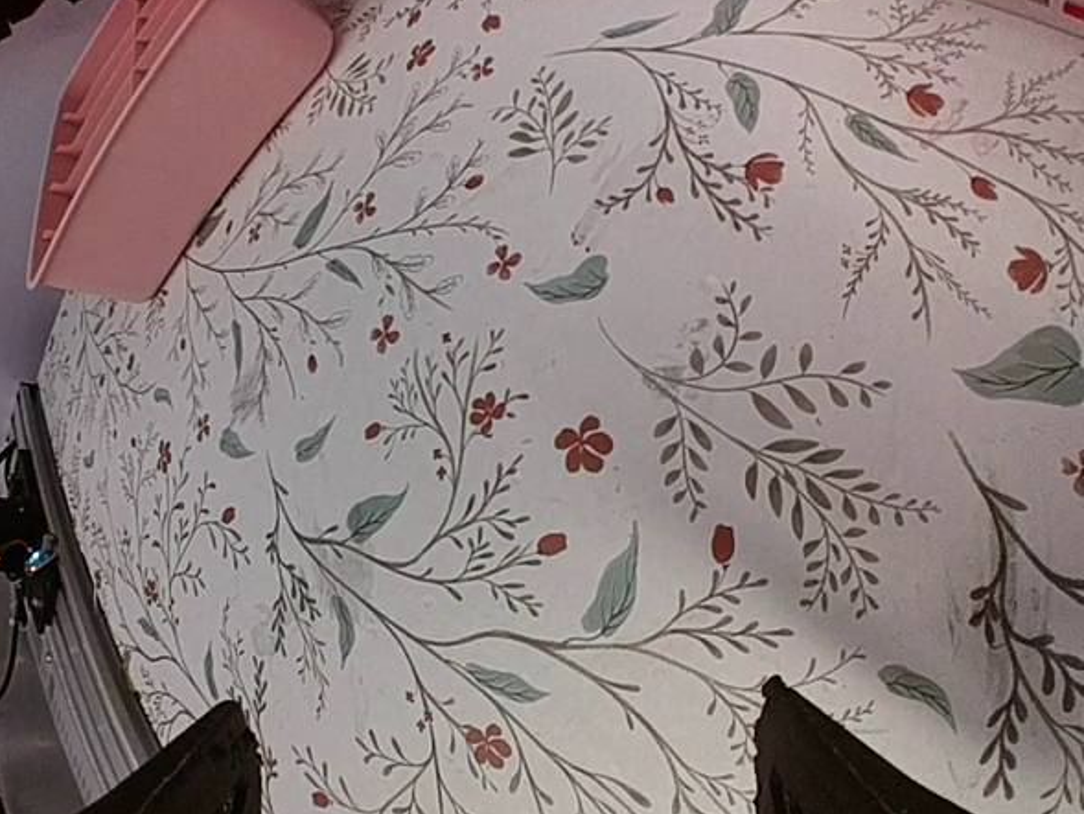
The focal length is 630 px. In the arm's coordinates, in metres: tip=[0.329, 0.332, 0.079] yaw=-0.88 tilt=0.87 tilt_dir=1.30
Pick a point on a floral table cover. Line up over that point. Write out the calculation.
Floral table cover: at (611, 372)
Going straight down, the gripper lands at: (659, 670)
Gap right in the image ≈ -0.009 m
Gap up in the image ≈ 0.080 m
Image right, in the arm's axes = (cos(yaw), sin(yaw)) = (cos(-0.88), sin(-0.88)) = (0.637, -0.771)
Image up, in the arm's axes = (-sin(yaw), cos(yaw)) = (0.771, 0.637)
Move = gap right · image right + gap up · image up = -0.009 · (0.637, -0.771) + 0.080 · (0.771, 0.637) = (0.056, 0.058) m
Goal = tip + move = (0.329, 0.332) + (0.056, 0.058) = (0.385, 0.390) m
Distance to move = √(0.056² + 0.058²) = 0.081 m
Lined up to begin with (within 0.02 m)? 0.081 ≥ 0.02, so no
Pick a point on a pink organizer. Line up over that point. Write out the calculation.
Pink organizer: at (194, 65)
Going straight down, the gripper lands at: (659, 670)
Gap right in the image ≈ -0.183 m
Gap up in the image ≈ 0.265 m
Image right, in the arm's axes = (cos(yaw), sin(yaw)) = (cos(-0.88), sin(-0.88)) = (0.637, -0.771)
Image up, in the arm's axes = (-sin(yaw), cos(yaw)) = (0.771, 0.637)
Move = gap right · image right + gap up · image up = -0.183 · (0.637, -0.771) + 0.265 · (0.771, 0.637) = (0.088, 0.310) m
Goal = tip + move = (0.329, 0.332) + (0.088, 0.310) = (0.417, 0.642) m
Distance to move = √(0.088² + 0.310²) = 0.322 m
Lined up to begin with (within 0.02 m)? 0.322 ≥ 0.02, so no
